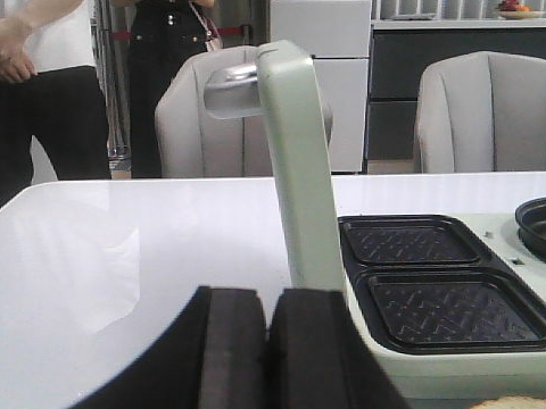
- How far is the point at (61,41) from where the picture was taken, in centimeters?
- 146.2cm
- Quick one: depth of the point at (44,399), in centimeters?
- 41.2cm
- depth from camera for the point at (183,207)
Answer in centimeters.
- 80.8cm
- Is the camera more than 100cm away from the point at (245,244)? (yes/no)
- no
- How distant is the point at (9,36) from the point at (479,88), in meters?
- 1.163m
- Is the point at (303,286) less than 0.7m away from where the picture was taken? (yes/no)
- yes
